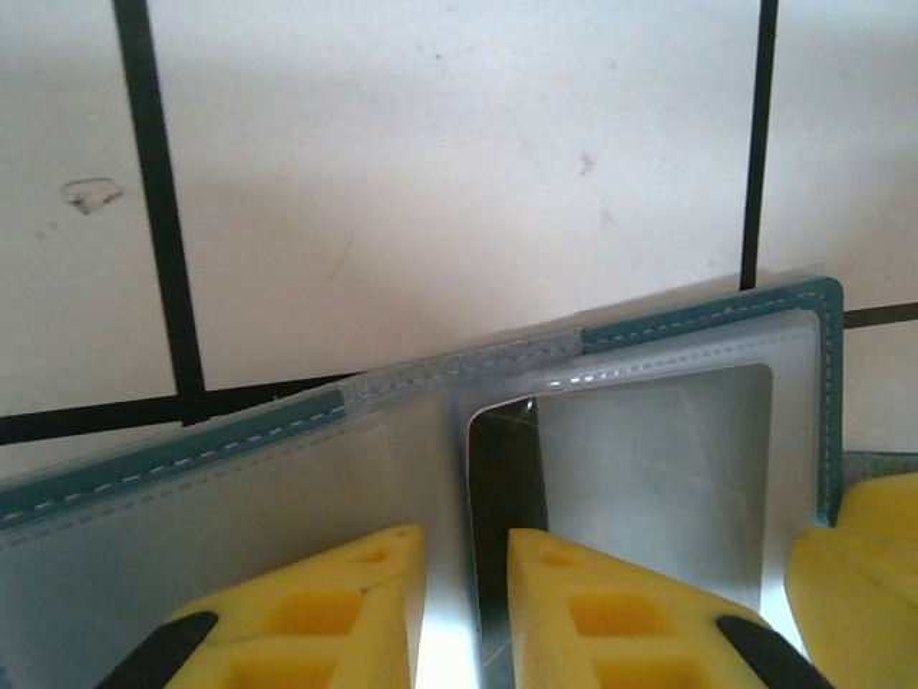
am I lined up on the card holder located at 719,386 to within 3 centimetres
no
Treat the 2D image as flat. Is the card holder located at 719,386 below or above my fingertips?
The card holder located at 719,386 appears above the fingertips in the 2D image.
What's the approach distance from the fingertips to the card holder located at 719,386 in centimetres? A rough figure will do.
Around 2 centimetres to go.
